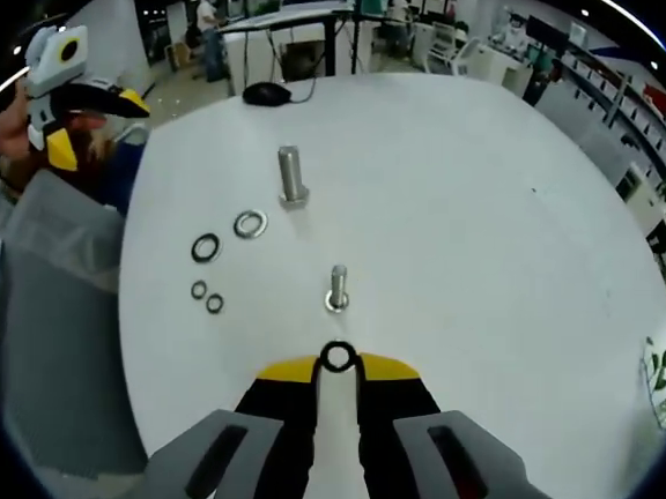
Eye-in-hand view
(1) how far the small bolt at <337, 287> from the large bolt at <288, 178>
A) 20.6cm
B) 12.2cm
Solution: B)
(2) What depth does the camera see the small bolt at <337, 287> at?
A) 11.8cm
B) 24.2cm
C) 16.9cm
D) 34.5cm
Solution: C)
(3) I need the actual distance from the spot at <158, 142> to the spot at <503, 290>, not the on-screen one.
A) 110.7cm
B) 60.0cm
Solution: B)
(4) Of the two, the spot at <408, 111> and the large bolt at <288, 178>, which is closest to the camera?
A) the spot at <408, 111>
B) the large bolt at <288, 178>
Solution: B)
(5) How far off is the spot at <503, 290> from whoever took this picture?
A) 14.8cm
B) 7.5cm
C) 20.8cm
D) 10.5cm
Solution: C)
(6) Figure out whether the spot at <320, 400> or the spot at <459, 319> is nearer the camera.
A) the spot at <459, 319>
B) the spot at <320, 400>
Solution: B)
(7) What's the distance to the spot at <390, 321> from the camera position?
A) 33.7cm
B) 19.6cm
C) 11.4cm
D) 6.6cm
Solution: B)
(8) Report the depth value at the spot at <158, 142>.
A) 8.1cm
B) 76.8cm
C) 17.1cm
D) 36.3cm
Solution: D)
